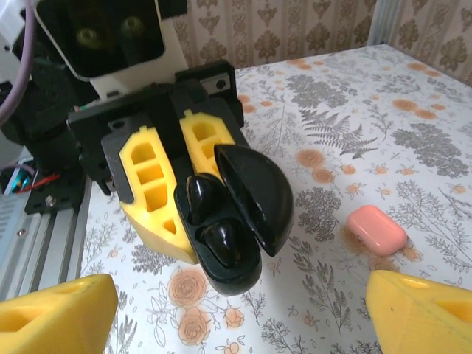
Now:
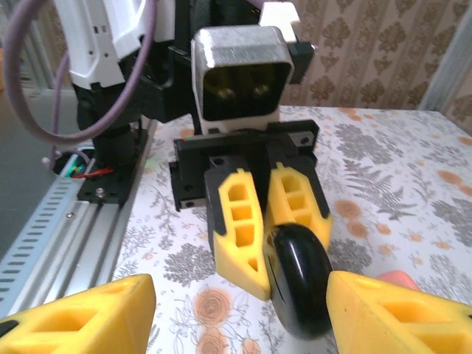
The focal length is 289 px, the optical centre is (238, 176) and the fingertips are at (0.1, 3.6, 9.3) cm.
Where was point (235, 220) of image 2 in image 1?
[143, 183]
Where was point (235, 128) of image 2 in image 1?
[138, 86]
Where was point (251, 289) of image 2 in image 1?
[178, 255]
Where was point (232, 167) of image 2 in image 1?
[134, 127]
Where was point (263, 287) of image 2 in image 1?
[185, 249]
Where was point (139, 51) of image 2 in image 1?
[24, 28]
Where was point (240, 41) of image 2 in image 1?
out of view
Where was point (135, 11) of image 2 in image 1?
out of view
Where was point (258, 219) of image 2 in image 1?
[169, 176]
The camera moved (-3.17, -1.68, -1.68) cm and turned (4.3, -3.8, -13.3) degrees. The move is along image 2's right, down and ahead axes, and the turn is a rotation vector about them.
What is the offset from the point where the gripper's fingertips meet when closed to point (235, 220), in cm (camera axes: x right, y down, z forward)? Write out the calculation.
In image 1: (143, 183)
Lens distortion: small
With the camera's turn undone = (143, 183) rotated by (-4.3, 3.8, 13.3) degrees = (162, 185)
Disparity in x = 162 − 235 = -73 px
Pixels from centre = 162 − 238 = -76 px
Depth = (focal length × move right − pixels from centre × move ahead) / disparity = (289 × (-3.17) − (-76) × (-1.68)) / (-73) = (-916.13 − 127.68) / (-73) = -1043.81 / (-73) = 14.3 cm
Right of the camera = (x − centre x) × depth / focal length = (235 − 238) × 14.3 / 289 = -0.1 cm
Down from the camera = (y − centre y) × depth / focal length = (220 − 176) × 14.3 / 289 = 2.2 cm
From the fingertips = (right, down, depth) − fingertips = (-0.1, 2.2, 14.3) − (0.1, 3.6, 9.3) = (-0.2, -1.4, 5.0) cm
If I closed now, would that point be between the fingertips? no
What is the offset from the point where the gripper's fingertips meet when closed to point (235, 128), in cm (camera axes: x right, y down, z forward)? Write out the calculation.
In image 1: (138, 86)
Lens distortion: small
With the camera's turn undone = (138, 86) rotated by (-4.3, 3.8, 13.3) degrees = (181, 93)
Disparity in x = 181 − 235 = -54 px
Pixels from centre = 181 − 238 = -57 px
Depth = (focal length × move right − pixels from centre × move ahead) / disparity = (289 × (-3.17) − (-57) × (-1.68)) / (-54) = (-916.13 − 95.76) / (-54) = -1011.89 / (-54) = 18.7 cm
Right of the camera = (x − centre x) × depth / focal length = (235 − 238) × 18.7 / 289 = -0.2 cm
Down from the camera = (y − centre y) × depth / focal length = (128 − 176) × 18.7 / 289 = -3.1 cm
From the fingertips = (right, down, depth) − fingertips = (-0.2, -3.1, 18.7) − (0.1, 3.6, 9.3) = (-0.3, -6.7, 9.4) cm
If I closed now, would that point be between the fingertips? no
